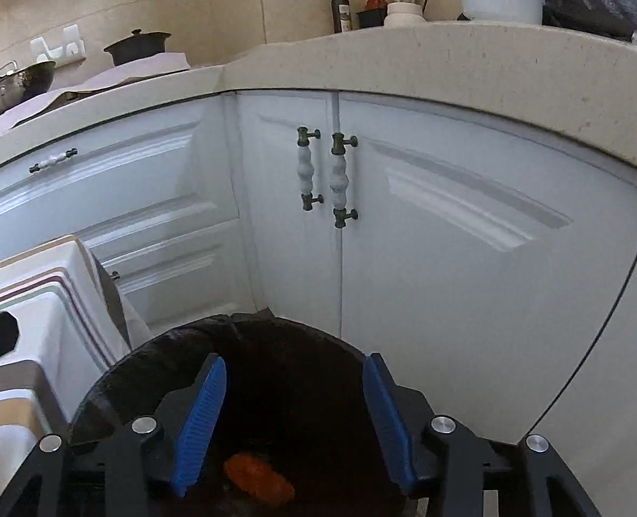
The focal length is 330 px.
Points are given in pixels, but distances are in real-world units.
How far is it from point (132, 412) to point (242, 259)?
0.64m

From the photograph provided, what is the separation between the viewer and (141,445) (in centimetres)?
6.1

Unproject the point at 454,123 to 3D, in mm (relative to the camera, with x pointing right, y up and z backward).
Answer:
(109, 108, -232)

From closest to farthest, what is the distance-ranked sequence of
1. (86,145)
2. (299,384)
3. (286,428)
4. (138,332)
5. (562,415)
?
(562,415)
(299,384)
(286,428)
(138,332)
(86,145)

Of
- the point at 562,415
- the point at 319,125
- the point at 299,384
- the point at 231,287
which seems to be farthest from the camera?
the point at 231,287

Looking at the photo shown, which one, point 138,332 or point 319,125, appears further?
point 138,332

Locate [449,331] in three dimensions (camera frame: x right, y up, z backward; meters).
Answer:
(0.135, -0.072, -0.315)

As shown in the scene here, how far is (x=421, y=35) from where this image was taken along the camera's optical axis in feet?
0.62

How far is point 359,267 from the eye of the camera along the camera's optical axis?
44.1 centimetres

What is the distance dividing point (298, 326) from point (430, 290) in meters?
0.14

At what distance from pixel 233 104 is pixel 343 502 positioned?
74.0 cm

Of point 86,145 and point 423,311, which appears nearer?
point 423,311

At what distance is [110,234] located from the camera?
65.2 centimetres

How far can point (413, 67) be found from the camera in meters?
0.21

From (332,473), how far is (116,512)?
0.31 m

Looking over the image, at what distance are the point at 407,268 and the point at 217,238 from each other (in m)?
0.58

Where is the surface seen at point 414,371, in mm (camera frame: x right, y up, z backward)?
(123, -141, -388)

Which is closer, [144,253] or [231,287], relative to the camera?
[144,253]

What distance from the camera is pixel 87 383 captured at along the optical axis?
9.38 inches

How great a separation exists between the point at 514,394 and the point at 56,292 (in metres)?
0.44

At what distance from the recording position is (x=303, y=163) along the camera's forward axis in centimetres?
42.4

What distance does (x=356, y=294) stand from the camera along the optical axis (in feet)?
1.54

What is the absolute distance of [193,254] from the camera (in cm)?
79.2
